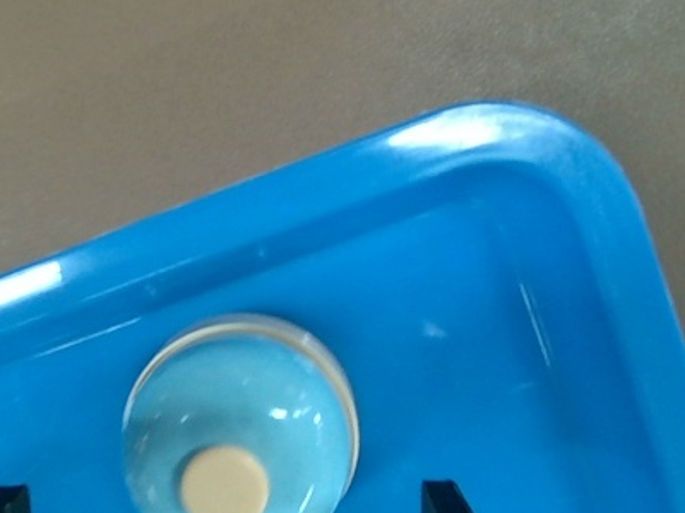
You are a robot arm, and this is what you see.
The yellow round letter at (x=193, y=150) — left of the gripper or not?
Not in frame.
Locate the blue tray with one point.
(x=523, y=132)
